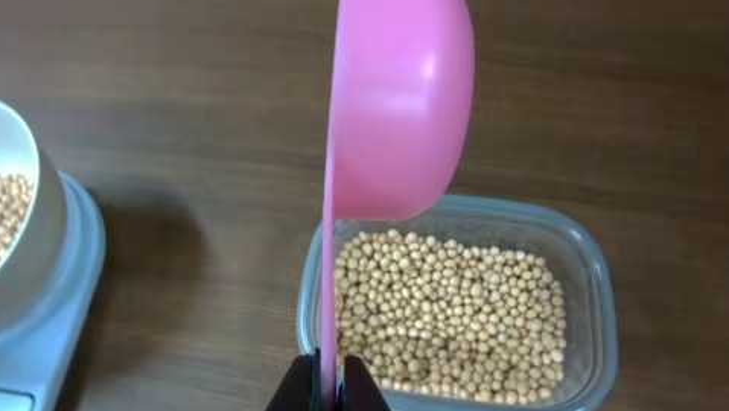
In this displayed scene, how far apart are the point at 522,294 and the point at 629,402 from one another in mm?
90

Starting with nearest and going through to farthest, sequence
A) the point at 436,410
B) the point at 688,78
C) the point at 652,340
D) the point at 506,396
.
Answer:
the point at 436,410 → the point at 506,396 → the point at 652,340 → the point at 688,78

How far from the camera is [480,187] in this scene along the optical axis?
0.371 metres

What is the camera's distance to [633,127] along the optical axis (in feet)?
1.277

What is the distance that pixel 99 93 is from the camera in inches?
16.84

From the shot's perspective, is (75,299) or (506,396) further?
(75,299)

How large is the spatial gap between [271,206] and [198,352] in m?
0.116

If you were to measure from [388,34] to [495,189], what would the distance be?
0.281 m

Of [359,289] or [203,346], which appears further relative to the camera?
[203,346]

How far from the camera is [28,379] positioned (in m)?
0.299

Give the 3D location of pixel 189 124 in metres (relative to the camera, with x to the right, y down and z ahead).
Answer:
(-0.149, -0.069, 0.409)

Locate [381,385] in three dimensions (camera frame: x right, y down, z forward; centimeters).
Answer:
(0.9, 9.9, 27.4)

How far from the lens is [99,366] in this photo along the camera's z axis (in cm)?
32.3

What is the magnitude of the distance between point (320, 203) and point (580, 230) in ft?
0.588

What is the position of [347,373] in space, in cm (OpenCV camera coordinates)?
(-0.3, 2.8, 8.3)

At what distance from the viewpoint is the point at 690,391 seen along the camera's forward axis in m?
0.307

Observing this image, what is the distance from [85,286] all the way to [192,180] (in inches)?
4.33

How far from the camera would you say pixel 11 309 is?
0.279 m

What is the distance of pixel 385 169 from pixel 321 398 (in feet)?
0.174

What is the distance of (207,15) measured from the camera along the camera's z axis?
464 mm

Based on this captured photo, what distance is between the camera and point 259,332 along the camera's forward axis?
1.083 ft

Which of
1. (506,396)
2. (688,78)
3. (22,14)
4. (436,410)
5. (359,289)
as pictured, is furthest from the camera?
(22,14)

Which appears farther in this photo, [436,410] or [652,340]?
[652,340]
